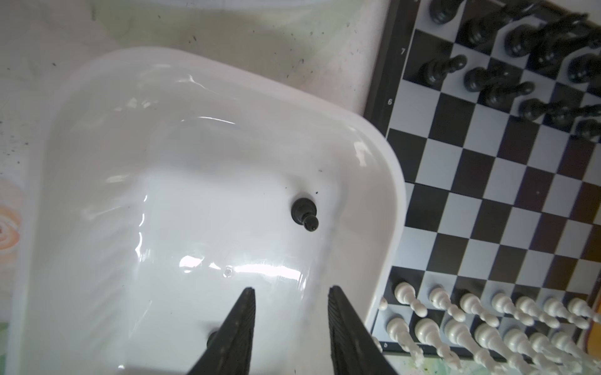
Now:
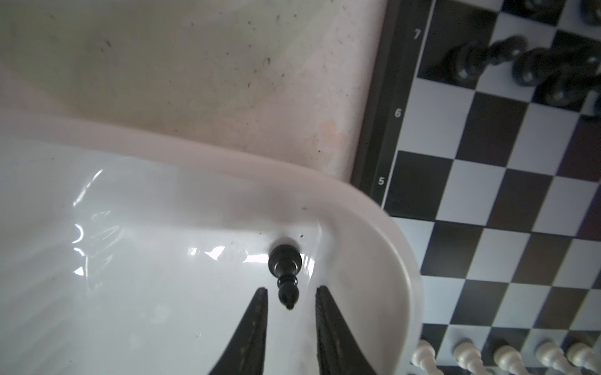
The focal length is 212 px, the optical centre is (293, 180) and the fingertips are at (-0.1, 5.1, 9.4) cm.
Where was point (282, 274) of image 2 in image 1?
[304, 213]
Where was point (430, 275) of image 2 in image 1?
[411, 227]
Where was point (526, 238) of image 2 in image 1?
[479, 203]
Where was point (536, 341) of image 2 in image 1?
[491, 292]
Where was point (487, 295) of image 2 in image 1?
[453, 247]
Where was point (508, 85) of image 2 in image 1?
[461, 90]
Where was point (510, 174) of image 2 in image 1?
[465, 153]
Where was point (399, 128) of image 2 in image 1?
[390, 112]
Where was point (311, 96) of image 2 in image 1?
[330, 88]
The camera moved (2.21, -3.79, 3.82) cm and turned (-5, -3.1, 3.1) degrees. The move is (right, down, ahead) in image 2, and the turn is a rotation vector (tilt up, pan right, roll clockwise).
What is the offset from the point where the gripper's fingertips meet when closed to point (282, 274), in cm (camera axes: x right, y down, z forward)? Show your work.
In image 1: (304, 213)
Lens distortion: small
With the camera's turn undone = (304, 213) rotated by (5, 3.1, -3.1) degrees = (317, 193)
Disparity in y = 193 - 274 = -81 px
Pixels from centre = 193 - 180 = 13 px
Depth = (focal length * move down - pixels from centre * move ahead) / disparity = (212 * (-3.79) - 13 * 3.82) / (-81) = (-803.48 - 49.66) / (-81) = -853.14 / (-81) = 10.5 cm
Right of the camera ≈ -0.6 cm
Down from the camera ≈ 4.4 cm
Offset = (right, down, depth) - fingertips = (-0.6, 4.4, 10.5) - (-0.1, 5.1, 9.4) = (-0.5, -0.7, 1.1) cm
Would the fingertips close on that exact spot? maybe
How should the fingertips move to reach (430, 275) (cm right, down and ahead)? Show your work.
In image 1: (411, 227)
Lens distortion: small
With the camera's turn undone = (411, 227) rotated by (5, 3.1, -3.1) degrees = (427, 202)
Disparity in y = 202 - 275 = -73 px
Pixels from centre = 202 - 180 = 22 px
Depth = (focal length * move down - pixels from centre * move ahead) / disparity = (212 * (-3.79) - 22 * 3.82) / (-73) = (-803.48 - 84.04) / (-73) = -887.52 / (-73) = 12.2 cm
Right of the camera ≈ 8.0 cm
Down from the camera ≈ 5.1 cm
Offset = (right, down, depth) - fingertips = (8.0, 5.1, 12.2) - (-0.1, 5.1, 9.4) = (8.1, 0.0, 2.8) cm
Would the fingertips close on that exact spot? no
